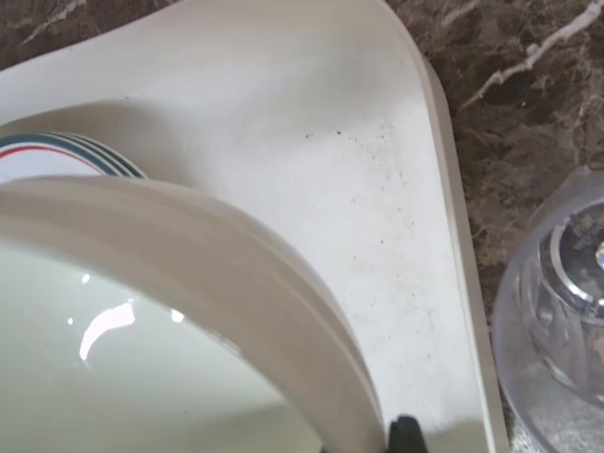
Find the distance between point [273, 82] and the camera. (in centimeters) 22.6
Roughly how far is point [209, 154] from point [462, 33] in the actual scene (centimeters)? 14.5
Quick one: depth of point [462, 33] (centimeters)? 18.5
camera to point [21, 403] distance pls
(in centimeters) 12.7
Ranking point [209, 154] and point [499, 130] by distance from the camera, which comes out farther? point [209, 154]
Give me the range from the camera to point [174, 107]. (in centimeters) 25.7
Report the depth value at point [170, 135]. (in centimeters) 26.4
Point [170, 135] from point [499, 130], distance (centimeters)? 17.7
